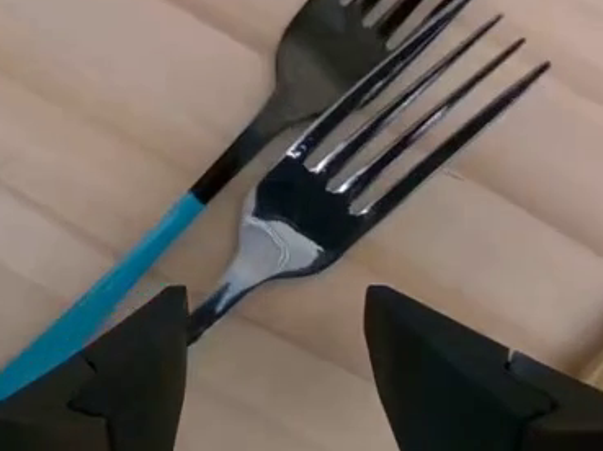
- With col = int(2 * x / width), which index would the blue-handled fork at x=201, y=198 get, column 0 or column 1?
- column 0
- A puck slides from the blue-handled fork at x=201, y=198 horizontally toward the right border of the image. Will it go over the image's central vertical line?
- yes
